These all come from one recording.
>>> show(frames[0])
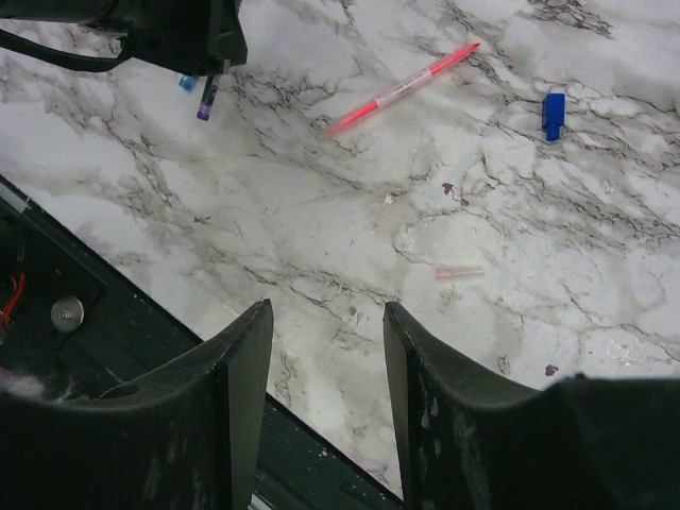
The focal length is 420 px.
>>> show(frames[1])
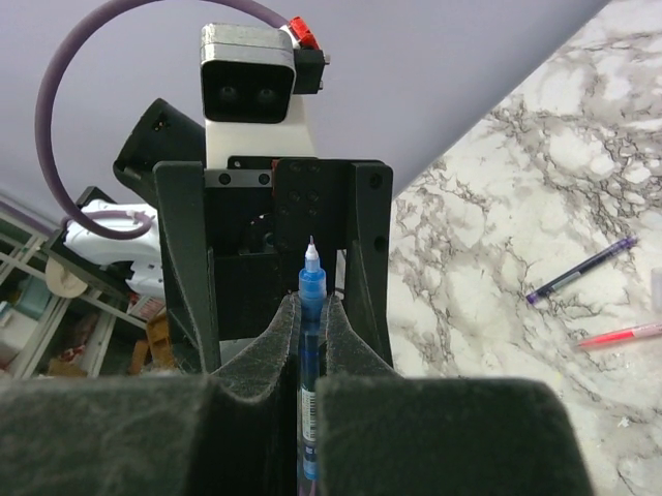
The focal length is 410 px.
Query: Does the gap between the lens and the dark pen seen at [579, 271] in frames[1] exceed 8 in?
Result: Yes.
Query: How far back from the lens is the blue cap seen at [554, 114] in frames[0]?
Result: About 12.0 in from the camera.
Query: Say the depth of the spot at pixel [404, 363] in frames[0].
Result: Somewhere near 3.7 in.
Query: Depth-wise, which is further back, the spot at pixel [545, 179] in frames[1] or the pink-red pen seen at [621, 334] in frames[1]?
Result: The spot at pixel [545, 179] in frames[1] is the more distant one.
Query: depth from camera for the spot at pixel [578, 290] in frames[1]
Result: I'd say 16.2 in.
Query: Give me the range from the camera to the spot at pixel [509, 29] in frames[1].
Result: About 26.0 in from the camera.
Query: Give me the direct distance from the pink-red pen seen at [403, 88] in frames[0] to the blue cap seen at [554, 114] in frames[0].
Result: Around 4.5 in, point to point.
